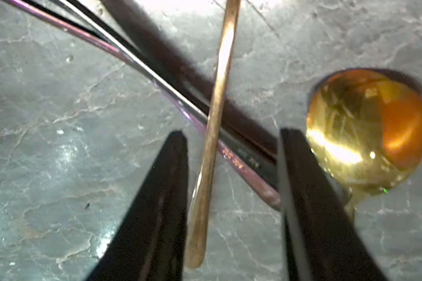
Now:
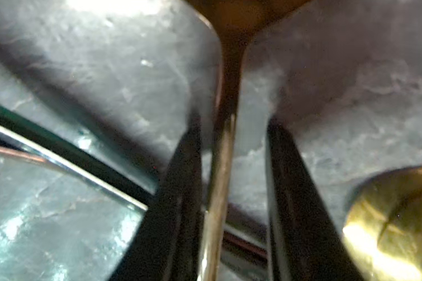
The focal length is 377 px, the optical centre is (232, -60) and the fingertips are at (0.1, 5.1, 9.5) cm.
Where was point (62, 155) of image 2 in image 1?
[123, 44]
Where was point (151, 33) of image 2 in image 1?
out of view
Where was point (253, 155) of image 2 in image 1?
[246, 57]
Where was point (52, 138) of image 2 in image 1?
[116, 33]
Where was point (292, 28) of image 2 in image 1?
out of view
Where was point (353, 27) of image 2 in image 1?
out of view
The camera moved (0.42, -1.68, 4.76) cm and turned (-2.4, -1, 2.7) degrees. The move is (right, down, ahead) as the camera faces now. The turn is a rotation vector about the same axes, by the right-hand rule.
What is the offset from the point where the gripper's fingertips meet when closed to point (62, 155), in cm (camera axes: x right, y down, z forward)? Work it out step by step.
In image 1: (123, 44)
Lens distortion: small
Without the rotation = (123, 44) rotated by (2.4, 1, -2.7) degrees = (136, 32)
Disparity in y = 32 − 155 = -123 px
Pixels from centre = 32 − (-60) = 92 px
Depth = (focal length × move down − pixels from centre × move ahead) ÷ disparity = (377 × (-1.68) − 92 × 4.76) ÷ (-123) = (-633.36 − 437.92) ÷ (-123) = -1071.28 ÷ (-123) = 8.7 cm
Right of the camera ≈ -3.9 cm
Down from the camera ≈ 4.6 cm
Offset = (right, down, depth) − fingertips = (-3.9, 4.6, 8.7) − (0.1, 5.1, 9.5) = (-4.0, -0.5, -0.8) cm
If I closed now, would that point be between the fingertips? maybe
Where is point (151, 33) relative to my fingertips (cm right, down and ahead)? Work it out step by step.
In image 1: out of view, so can't triangulate
Estimated depth ≈ 8.0 cm
Right of the camera ≈ -1.7 cm
Down from the camera ≈ 1.8 cm
Offset = (right, down, depth) − fingertips = (-1.7, 1.8, 8.0) − (0.1, 5.1, 9.5) = (-1.8, -3.3, -1.5) cm
If I closed now, would that point be between the fingertips? no
